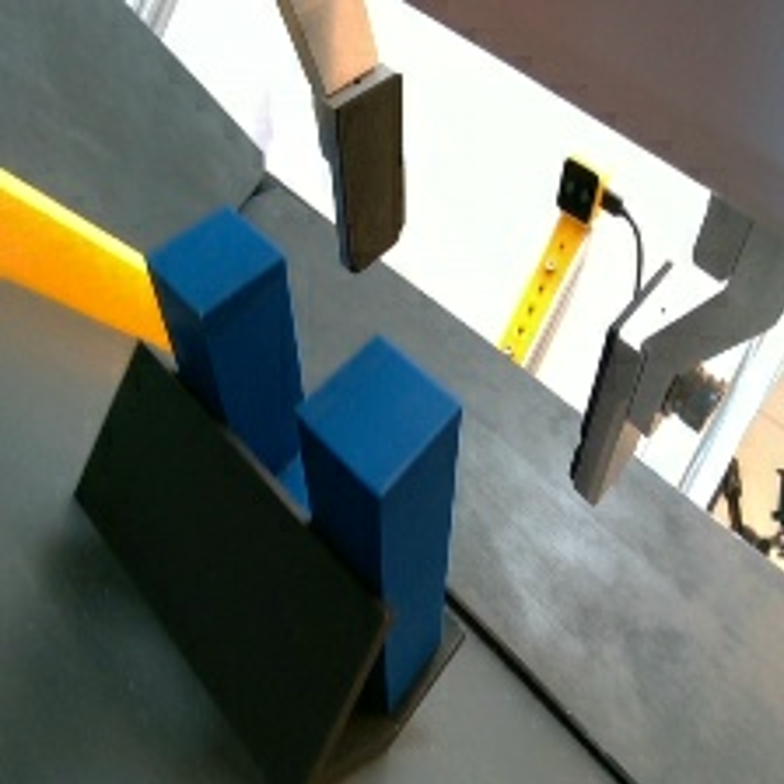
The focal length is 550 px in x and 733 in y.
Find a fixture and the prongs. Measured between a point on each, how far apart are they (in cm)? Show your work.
Fixture: at (194, 596), depth ≈ 16.8 cm
Prongs: at (386, 491), depth ≈ 12.6 cm
Gap across the image ≈ 6.8 cm
Depth gap = 16.8 - 12.6 = 4.2 cm
Total distance = √(gap across the image² + depth gap²) = √(6.8² + 4.2²) = 8.0 cm
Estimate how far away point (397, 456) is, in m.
0.130
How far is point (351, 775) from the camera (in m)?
0.176
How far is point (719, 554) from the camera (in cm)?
42.6
